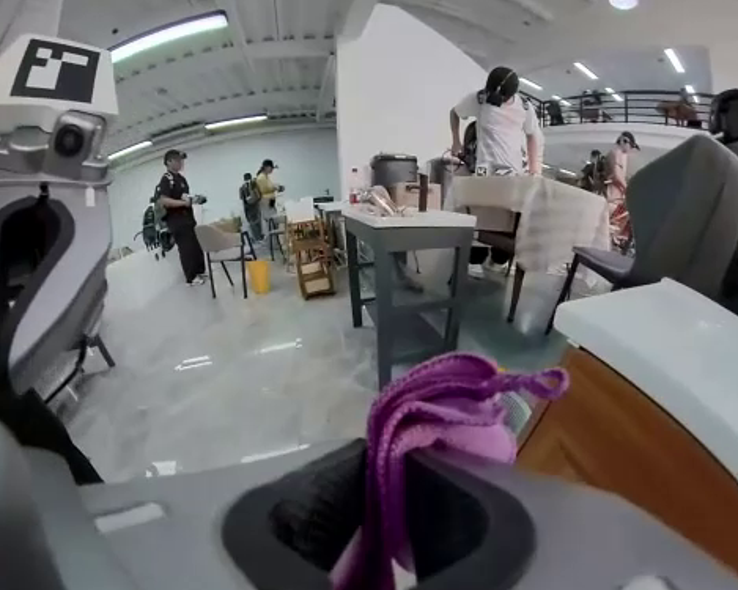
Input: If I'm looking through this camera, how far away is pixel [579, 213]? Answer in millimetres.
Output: 888mm.
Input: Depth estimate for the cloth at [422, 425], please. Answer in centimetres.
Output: 9.1cm.
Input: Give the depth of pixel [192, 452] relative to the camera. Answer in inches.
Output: 31.7in.
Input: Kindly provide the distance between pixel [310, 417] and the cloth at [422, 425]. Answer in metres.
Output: 1.082m.
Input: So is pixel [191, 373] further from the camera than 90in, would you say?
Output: No.
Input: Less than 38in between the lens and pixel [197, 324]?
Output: No.
